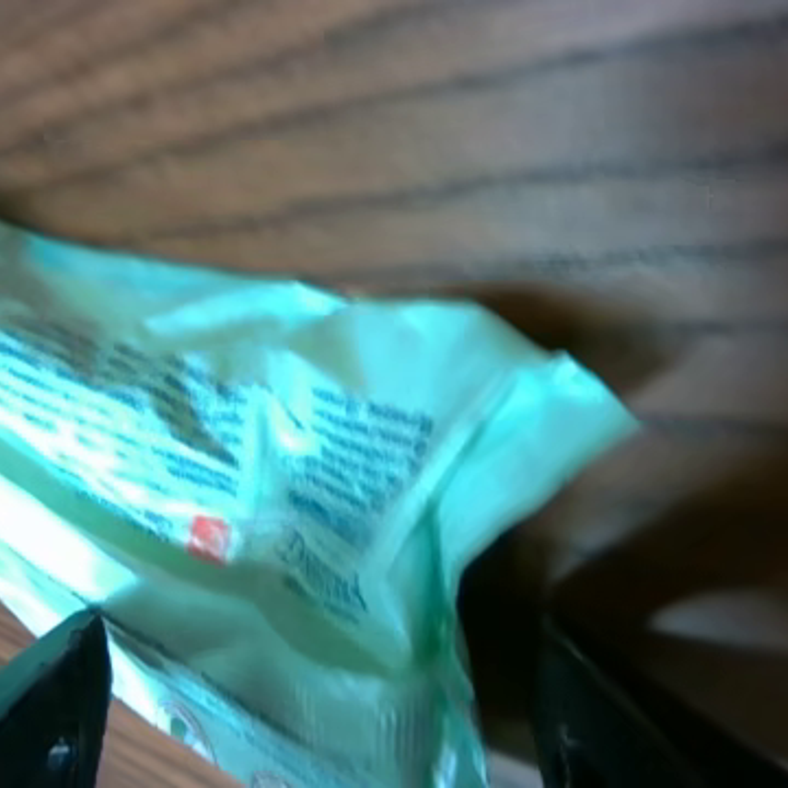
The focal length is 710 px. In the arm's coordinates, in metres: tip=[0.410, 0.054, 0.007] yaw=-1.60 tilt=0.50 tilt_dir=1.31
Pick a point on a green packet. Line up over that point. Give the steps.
Green packet: pixel (233, 452)
Spot straight below the gripper: (315, 651)
Error right in the image ~ -0.014 m
Error up in the image ~ 0.025 m
Image right, in the arm's axes = (cos(yaw), sin(yaw)) = (cos(-1.60), sin(-1.60)) = (-0.029, -1.000)
Image up, in the arm's axes = (-sin(yaw), cos(yaw)) = (1.000, -0.029)
Move = error right * image right + error up * image up = -0.014 * (-0.029, -1.000) + 0.025 * (1.000, -0.029) = (0.025, 0.013) m
Goal = tip + move = (0.410, 0.054) + (0.025, 0.013) = (0.435, 0.067) m
Distance to move = sqrt(0.025**2 + 0.013**2) = 0.028 m
Lined up before the move (within 0.02 m)? 0.028 >= 0.02, so no
